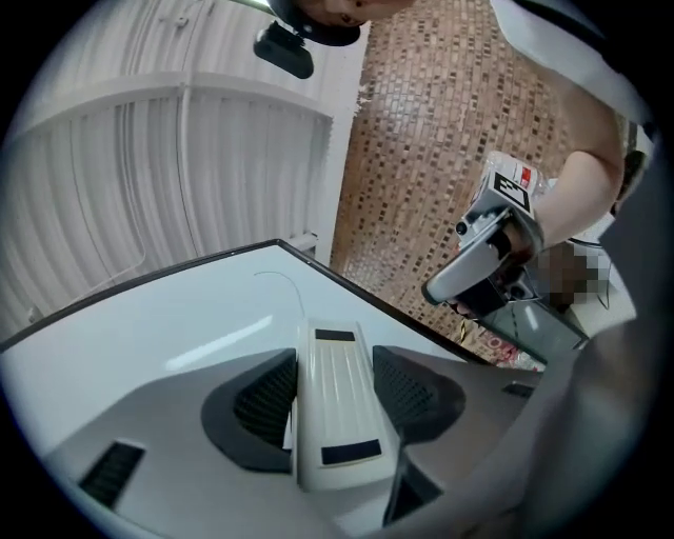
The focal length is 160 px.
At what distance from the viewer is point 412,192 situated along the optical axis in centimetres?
130.3

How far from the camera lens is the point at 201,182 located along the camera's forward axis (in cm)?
99.3

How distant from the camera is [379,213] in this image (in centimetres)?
160.1

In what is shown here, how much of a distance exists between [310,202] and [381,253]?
4.106 feet

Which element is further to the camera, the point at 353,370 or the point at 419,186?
the point at 419,186

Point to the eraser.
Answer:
(332, 412)

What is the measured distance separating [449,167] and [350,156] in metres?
1.005

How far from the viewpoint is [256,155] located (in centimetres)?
125.4

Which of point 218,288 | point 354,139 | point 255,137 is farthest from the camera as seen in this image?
point 354,139

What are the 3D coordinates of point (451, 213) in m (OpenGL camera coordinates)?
(0.982, 0.460, -1.165)

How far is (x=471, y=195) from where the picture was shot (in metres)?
1.006

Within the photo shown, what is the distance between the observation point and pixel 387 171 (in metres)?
1.364

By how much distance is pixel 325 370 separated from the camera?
0.307 ft

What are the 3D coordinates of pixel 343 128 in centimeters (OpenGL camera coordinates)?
(6.5, 149.2, -140.2)

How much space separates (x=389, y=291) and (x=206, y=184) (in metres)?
2.214

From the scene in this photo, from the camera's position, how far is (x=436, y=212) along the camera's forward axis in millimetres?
1241

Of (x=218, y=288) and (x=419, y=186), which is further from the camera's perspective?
(x=419, y=186)

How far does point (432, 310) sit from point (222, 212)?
243.4 centimetres
